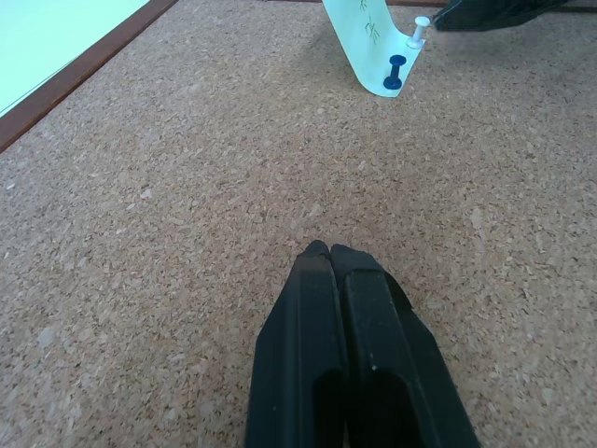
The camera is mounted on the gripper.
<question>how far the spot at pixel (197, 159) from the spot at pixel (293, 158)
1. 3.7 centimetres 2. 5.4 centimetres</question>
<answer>1</answer>
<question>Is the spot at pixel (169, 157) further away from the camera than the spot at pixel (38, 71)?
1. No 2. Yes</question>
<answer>1</answer>
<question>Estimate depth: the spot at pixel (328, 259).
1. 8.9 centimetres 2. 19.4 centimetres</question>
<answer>1</answer>
